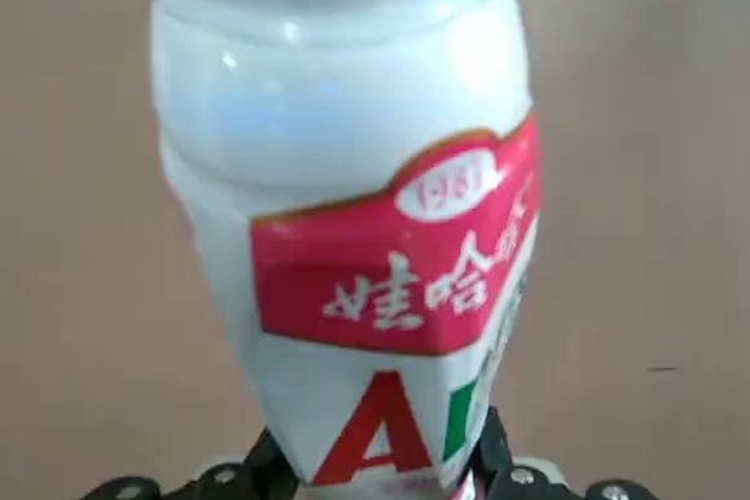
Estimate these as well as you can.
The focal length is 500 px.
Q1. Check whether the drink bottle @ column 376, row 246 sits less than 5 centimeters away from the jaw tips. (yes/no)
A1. no

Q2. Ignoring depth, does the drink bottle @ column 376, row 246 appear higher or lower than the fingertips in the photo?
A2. higher

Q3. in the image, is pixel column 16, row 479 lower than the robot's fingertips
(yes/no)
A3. yes

